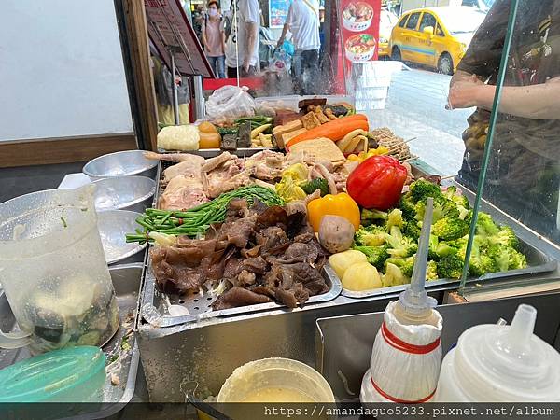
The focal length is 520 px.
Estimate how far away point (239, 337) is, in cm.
70.1
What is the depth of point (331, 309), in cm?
71.2
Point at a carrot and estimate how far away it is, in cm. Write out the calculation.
Pixel: (333, 129)
Opposite edges: (287, 142), (367, 119)
Size in the image = sqrt((367 - 287)^2 + (142 - 119)^2) = 83 px
Actual size ≈ 20.6 cm
Distance = focal length * actual size / size in the image = 520 * 20.6 / 83 = 129.1 cm
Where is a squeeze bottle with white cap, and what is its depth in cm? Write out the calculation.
Pixel: (408, 340)
Opposite edges: (395, 401), (432, 200)
Size in the image = sqrt((432 - 395)^2 + (401 - 200)^2) = 204 px
Actual size ≈ 20.4 cm
Distance = focal length * actual size / size in the image = 520 * 20.4 / 204 = 52.0 cm
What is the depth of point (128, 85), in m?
1.868
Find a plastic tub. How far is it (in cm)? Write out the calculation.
Pixel: (275, 383)
Opposite edges: (224, 383), (328, 384)
Size in the image = sqrt((328 - 224)^2 + (384 - 383)^2) = 104 px
Actual size ≈ 11.8 cm
Distance = focal length * actual size / size in the image = 520 * 11.8 / 104 = 59.0 cm
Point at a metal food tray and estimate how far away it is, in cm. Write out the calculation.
Pixel: (525, 247)
Opposite edges: (342, 294), (539, 249)
Size in the image = sqrt((539 - 342)^2 + (294 - 249)^2) = 202 px
Actual size ≈ 28.1 cm
Distance = focal length * actual size / size in the image = 520 * 28.1 / 202 = 72.3 cm
